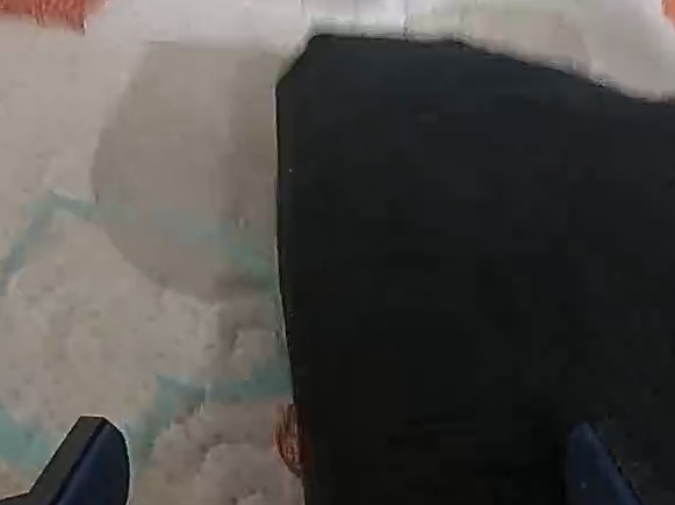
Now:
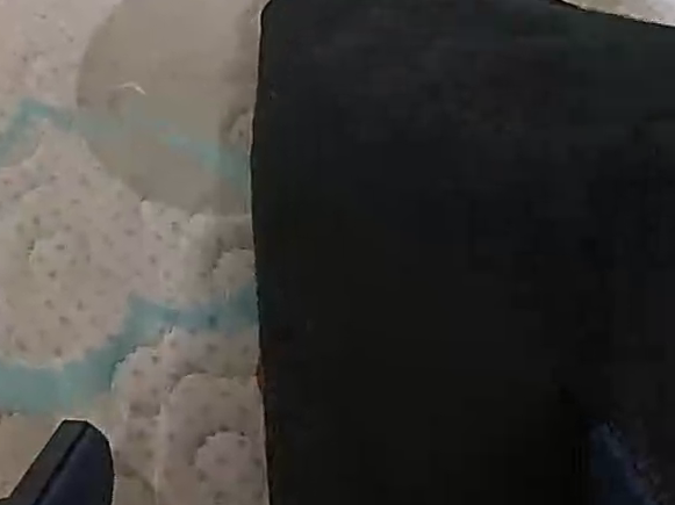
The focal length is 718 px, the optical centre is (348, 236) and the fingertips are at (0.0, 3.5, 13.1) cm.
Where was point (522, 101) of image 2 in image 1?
[509, 169]
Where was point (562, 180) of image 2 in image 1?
[550, 239]
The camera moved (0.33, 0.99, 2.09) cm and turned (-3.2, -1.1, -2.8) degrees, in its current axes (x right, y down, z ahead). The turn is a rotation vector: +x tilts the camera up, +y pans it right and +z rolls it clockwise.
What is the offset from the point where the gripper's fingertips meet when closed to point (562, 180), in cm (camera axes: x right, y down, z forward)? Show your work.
Match in image 1: (550, 239)
Lens distortion: too large to triangulate
Estimated depth: about 15.0 cm
Right of the camera = (x - centre x) * depth / focal length = (562 - 348) * 15.0 / 718 = 4.5 cm
Down from the camera = (y - centre y) * depth / focal length = (180 - 236) * 15.0 / 718 = -1.2 cm
From the fingertips = (right, down, depth) - fingertips = (4.5, -1.2, 15.0) - (0.0, 3.5, 13.1) = (4.5, -4.7, 1.9) cm
Would closing now pinch that exact spot? no
